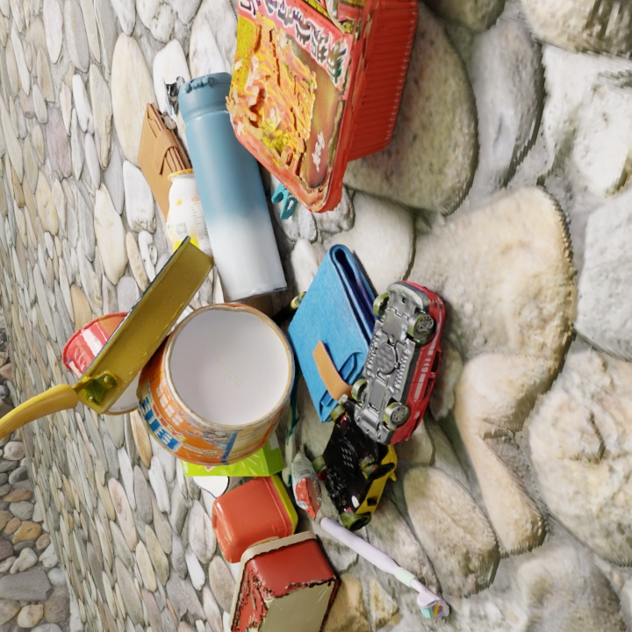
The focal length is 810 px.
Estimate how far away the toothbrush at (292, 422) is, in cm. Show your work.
Opposite edges: (298, 366), (287, 486)
Real size across the view ≈ 12.3 cm
Apparent size = √((298 - 287)² + (486 - 366)²) = 121 px
Distance from the camera = focal length · real size / apparent size = 810 · 12.3 / 121 = 82.3 cm
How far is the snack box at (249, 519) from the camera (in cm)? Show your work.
Opposite edges: (215, 535), (290, 498)
Real size across the view ≈ 9.2 cm
Apparent size = √((290 - 215)² + (535 - 498)²) = 84 px
Distance from the camera = focal length · real size / apparent size = 810 · 9.2 / 84 = 88.7 cm
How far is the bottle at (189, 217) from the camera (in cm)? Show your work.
Opposite edges: (189, 168), (207, 255)
Real size across the view ≈ 9.7 cm
Apparent size = √((207 - 189)² + (255 - 168)²) = 89 px
Distance from the camera = focal length · real size / apparent size = 810 · 9.7 / 89 = 88.3 cm
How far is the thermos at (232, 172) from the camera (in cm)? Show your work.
Opposite edges: (203, 75), (257, 296)
Real size across the view ≈ 22.0 cm
Apparent size = √((257 - 203)² + (296 - 75)²) = 228 px
Distance from the camera = focal length · real size / apparent size = 810 · 22.0 / 228 = 78.2 cm
